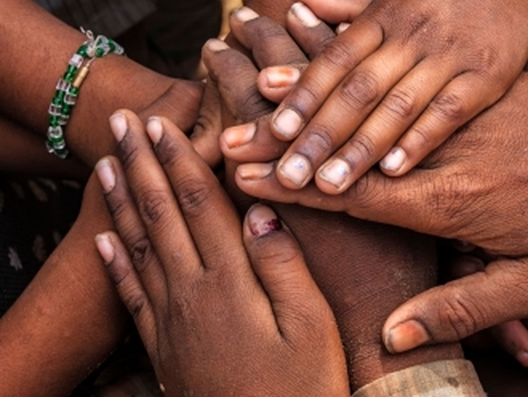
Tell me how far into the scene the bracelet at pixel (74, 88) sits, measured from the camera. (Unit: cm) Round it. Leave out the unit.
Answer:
63
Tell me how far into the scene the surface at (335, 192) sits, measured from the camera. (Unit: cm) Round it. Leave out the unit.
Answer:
54
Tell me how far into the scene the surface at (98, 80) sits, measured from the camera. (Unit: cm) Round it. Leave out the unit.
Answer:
63
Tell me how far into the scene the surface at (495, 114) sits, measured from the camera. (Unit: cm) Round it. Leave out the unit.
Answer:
58
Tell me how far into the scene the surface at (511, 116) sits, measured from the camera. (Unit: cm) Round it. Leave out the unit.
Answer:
58
